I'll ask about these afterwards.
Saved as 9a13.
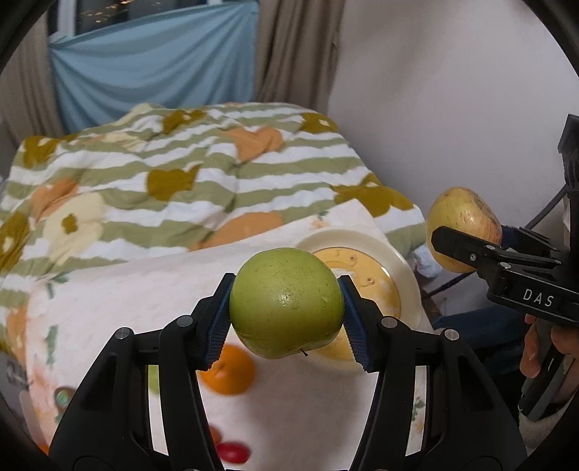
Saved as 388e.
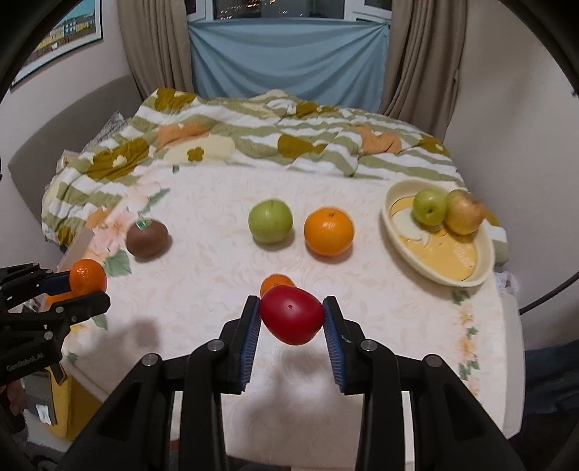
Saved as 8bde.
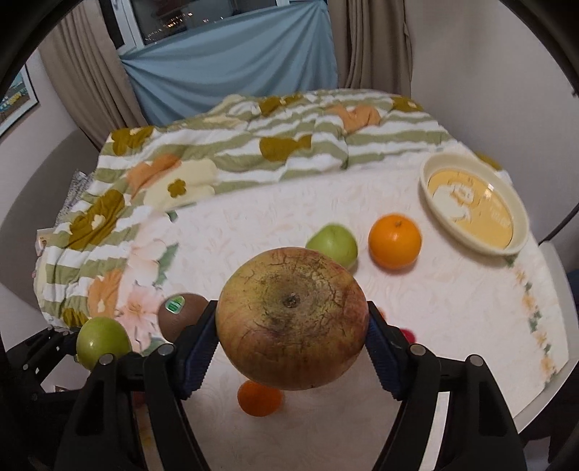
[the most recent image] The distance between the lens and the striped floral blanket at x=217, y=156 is 68.1 centimeters.
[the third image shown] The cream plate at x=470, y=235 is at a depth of 18.9 centimeters.
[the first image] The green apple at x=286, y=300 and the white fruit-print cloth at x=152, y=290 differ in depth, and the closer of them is the green apple.
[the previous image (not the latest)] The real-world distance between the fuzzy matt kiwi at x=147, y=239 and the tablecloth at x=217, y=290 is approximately 11.4 centimeters.
